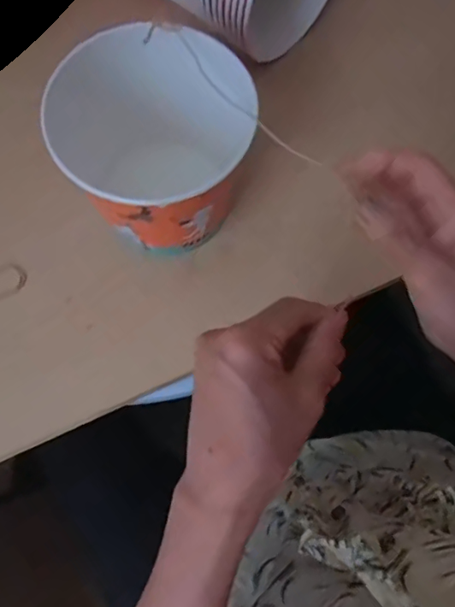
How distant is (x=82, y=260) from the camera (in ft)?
1.513

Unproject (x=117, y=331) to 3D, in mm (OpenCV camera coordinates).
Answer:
(-105, 27, 454)

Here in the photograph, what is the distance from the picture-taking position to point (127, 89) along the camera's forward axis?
0.390 meters

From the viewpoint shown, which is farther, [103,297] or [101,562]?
[101,562]

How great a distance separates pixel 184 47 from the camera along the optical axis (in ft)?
1.265

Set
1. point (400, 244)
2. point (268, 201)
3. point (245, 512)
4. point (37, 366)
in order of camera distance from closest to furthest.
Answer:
point (245, 512)
point (400, 244)
point (37, 366)
point (268, 201)

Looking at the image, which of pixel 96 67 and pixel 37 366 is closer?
pixel 96 67

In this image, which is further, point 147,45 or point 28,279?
point 28,279

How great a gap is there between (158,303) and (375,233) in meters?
0.232

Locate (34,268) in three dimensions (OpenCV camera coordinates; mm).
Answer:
(-187, -34, 460)

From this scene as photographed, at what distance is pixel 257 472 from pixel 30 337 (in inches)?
11.61

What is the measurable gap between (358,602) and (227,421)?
10.2 cm

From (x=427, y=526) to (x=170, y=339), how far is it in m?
0.271

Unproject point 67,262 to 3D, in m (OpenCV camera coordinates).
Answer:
(-0.155, -0.040, 0.461)

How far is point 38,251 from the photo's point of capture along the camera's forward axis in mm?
462

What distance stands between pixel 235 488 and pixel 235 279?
27.9 centimetres

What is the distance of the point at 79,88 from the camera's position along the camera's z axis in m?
0.380

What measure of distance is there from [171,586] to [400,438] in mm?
327

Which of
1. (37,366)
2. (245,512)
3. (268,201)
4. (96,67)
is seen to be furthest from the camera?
(268,201)

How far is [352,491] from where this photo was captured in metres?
0.369

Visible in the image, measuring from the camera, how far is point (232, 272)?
0.491 m

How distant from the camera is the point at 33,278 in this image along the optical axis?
0.459m

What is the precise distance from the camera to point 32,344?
449mm
